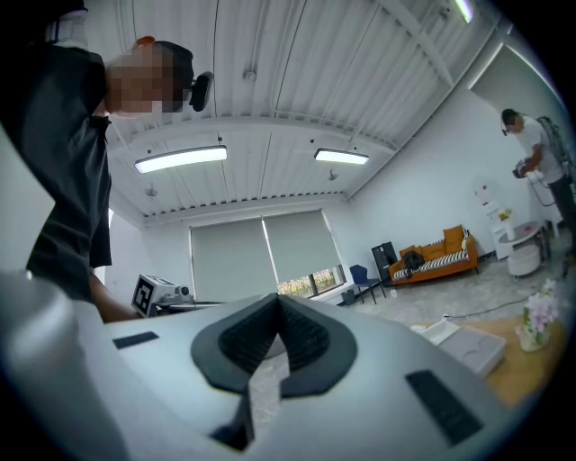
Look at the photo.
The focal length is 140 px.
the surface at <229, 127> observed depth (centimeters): 136.4
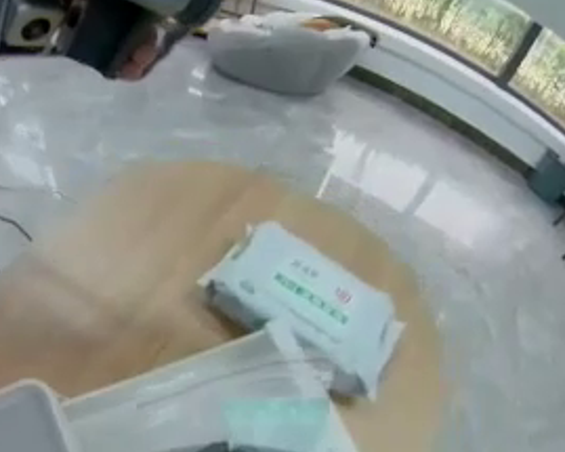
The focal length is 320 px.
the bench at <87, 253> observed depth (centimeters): 33.0
